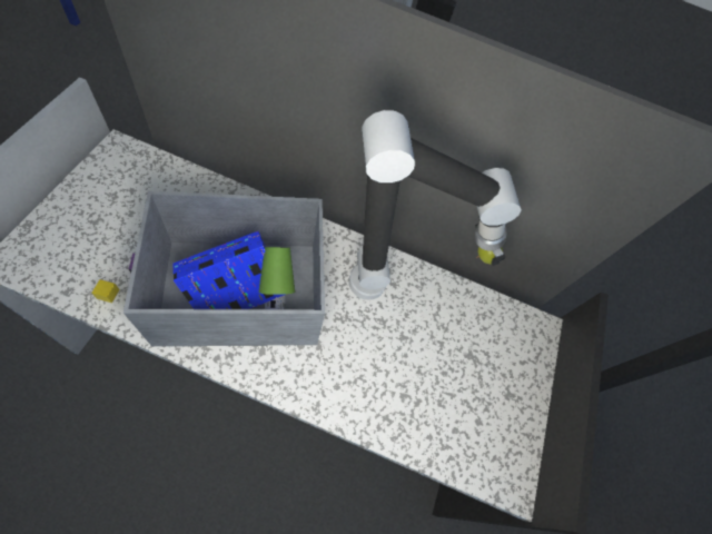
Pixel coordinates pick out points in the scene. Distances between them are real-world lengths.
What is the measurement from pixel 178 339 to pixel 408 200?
74.9 cm

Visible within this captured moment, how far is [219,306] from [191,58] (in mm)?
685

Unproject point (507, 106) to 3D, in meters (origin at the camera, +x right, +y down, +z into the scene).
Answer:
(0.331, -0.351, 0.943)

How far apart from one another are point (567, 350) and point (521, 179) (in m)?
0.475

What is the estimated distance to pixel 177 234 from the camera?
114.4 centimetres

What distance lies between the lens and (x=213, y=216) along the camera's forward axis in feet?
3.549

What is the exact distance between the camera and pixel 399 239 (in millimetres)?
1494

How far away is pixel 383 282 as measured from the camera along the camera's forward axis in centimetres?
111.4

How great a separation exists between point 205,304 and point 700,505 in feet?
7.088

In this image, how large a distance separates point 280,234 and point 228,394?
33.96 inches

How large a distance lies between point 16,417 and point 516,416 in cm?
171.6

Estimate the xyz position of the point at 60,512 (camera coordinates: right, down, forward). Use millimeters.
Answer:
(-998, 829, 1460)

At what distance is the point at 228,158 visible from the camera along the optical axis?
1.481 m

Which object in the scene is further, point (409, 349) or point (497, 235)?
point (409, 349)

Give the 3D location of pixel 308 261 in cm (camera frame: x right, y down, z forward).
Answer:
(-13.3, -1.4, 121.6)

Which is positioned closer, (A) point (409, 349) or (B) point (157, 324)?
(B) point (157, 324)

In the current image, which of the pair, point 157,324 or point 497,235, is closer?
point 157,324

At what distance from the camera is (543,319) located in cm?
125.1

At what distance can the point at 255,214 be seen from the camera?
108.4 cm

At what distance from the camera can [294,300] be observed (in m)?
1.155

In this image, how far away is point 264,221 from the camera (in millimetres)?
1117
